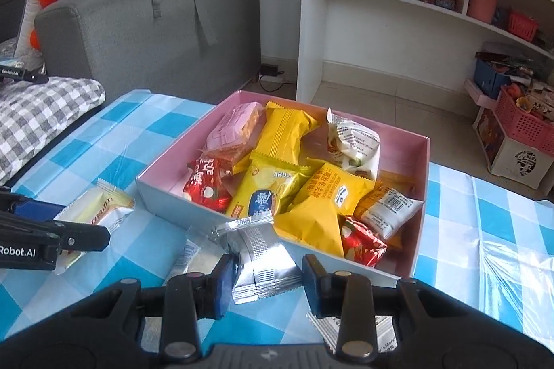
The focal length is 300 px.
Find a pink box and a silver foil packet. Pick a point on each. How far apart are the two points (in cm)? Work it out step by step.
Pink box: pixel (403, 149), depth ≈ 32.5 cm
Silver foil packet: pixel (267, 271), depth ≈ 13.1 cm
Offset across the image ≈ 18.1 cm
Depth offset = 32.5 − 13.1 = 19.4 cm
Total distance = √(offset across the image² + depth offset²) = √(18.1² + 19.4²) = 26.5 cm
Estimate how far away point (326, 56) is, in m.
1.151
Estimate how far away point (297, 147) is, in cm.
30.6
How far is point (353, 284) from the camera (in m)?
0.090
